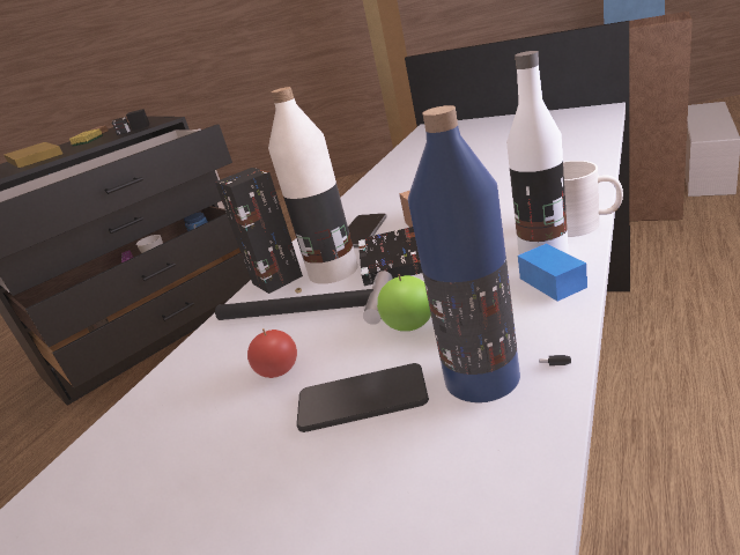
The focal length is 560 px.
Find the real distance, not the image one, between the phone near 361,397 and the block near 553,272. Give it in millimeters. Number only.
307
Find the real distance, not the image one, between the bottle near 310,192 and the hammer near 310,303. Give it in millimeters. Number only.
171
Find the real distance, not the image one, between pixel 375,405 and pixel 598,302. Give it in millimeters. Number only.
328
Find the real distance, not the image one, between pixel 530,183 and pixel 404,285. Give it in millimeters. Number only.
236
